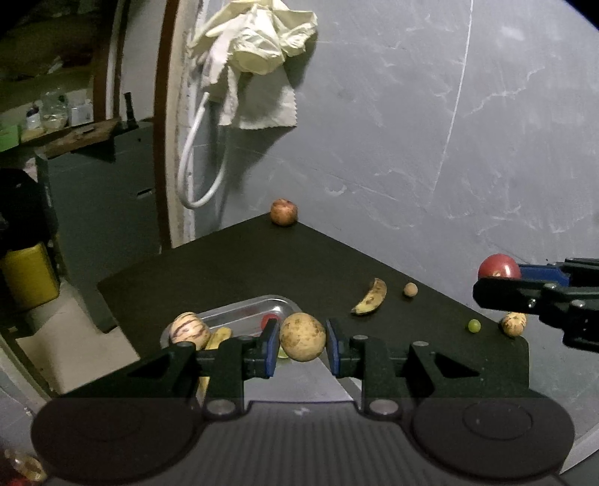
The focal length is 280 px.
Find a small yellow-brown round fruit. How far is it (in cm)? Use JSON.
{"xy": [302, 336], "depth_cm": 13.6}
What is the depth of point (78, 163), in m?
0.70
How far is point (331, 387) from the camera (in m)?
0.32
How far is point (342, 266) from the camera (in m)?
0.56
